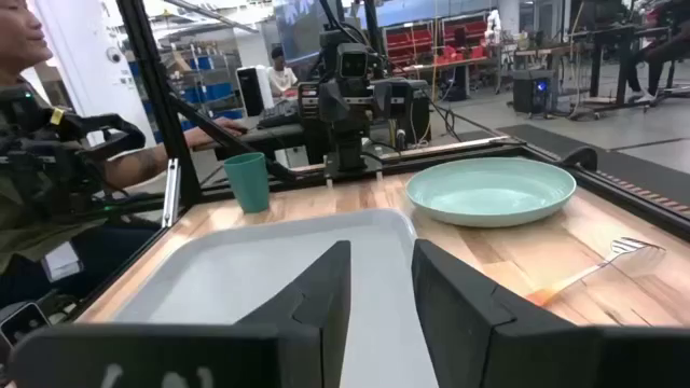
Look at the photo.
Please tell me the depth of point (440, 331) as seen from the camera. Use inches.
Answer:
Point (440, 331) sits about 3.1 in away.
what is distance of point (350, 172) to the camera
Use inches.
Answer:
Its depth is about 30.9 in.
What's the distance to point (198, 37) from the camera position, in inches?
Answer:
Approximately 186.5 in.
